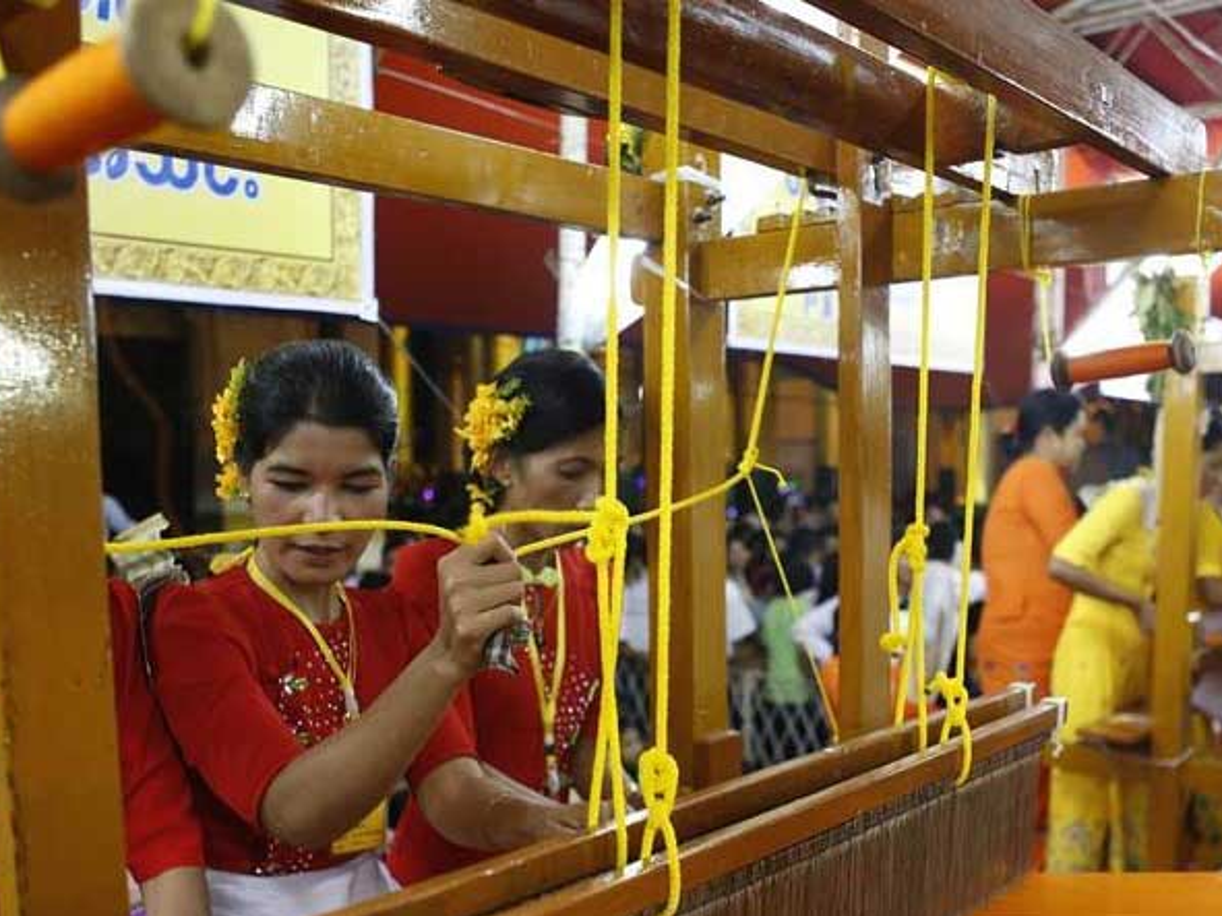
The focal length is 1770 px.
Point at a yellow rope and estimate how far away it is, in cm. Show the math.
Location: (972, 445)
Opposite edges: (960, 780), (991, 98)
Apparent span = sqrt((991 - 960)**2 + (780 - 98)**2) = 683 px
Real span ~ 71.9 cm
Distance = focal length * real span / apparent span = 1770 * 71.9 / 683 = 186.3 cm
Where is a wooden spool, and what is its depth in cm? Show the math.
Location: (1125, 362)
Opposite edges: (1053, 373), (1194, 350)
Apparent span = sqrt((1194 - 1053)**2 + (373 - 350)**2) = 143 px
Real span ~ 16.5 cm
Distance = focal length * real span / apparent span = 1770 * 16.5 / 143 = 204.2 cm
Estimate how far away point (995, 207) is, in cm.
209.0
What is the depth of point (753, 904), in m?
1.54
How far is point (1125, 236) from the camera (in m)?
2.04
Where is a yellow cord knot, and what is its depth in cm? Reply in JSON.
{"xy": [662, 817], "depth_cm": 141.1}
